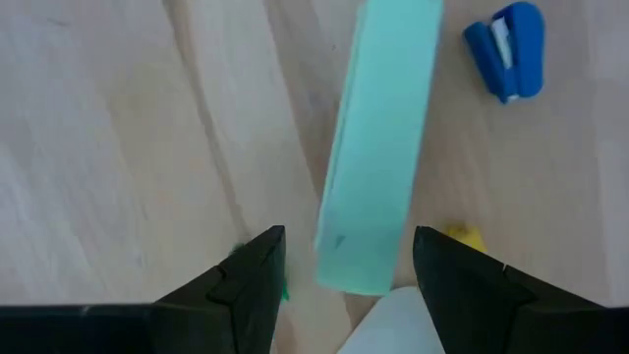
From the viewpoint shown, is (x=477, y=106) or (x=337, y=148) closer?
(x=337, y=148)

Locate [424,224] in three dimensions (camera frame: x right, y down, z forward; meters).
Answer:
(0.056, 0.023, 0.166)

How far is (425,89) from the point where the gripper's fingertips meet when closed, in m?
0.059

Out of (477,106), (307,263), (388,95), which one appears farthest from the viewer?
(307,263)

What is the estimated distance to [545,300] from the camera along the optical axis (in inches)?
2.33

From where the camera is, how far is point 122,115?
164 millimetres

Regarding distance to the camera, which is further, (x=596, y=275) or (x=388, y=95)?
(x=596, y=275)

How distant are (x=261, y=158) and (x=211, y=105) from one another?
0.036 m

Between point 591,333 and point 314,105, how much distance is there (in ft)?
0.437

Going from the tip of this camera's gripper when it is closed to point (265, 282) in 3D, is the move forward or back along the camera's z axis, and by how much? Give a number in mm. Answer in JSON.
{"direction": "back", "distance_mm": 28}

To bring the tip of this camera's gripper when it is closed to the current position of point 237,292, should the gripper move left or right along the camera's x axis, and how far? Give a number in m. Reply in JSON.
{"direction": "left", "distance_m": 0.026}

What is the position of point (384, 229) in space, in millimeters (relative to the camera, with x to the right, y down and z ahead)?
(24, 17, 111)

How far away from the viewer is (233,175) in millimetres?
167

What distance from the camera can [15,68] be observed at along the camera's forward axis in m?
0.162

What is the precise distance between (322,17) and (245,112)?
58 mm

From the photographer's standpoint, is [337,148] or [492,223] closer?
[337,148]

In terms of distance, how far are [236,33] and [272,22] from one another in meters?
0.018

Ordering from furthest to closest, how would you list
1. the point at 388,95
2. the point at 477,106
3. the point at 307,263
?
the point at 307,263 → the point at 477,106 → the point at 388,95

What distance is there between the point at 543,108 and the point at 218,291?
16.5cm

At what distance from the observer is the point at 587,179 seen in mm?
156

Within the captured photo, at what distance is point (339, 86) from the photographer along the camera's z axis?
154 millimetres

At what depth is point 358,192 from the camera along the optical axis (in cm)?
11.0

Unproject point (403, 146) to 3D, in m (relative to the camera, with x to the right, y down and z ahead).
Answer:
(0.030, -0.012, 0.111)

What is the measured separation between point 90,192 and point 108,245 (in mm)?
32

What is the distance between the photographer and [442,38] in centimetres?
14.7

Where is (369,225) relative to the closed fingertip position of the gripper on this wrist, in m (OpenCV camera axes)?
(0.008, -0.003, 0.001)

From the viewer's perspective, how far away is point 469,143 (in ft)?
0.513
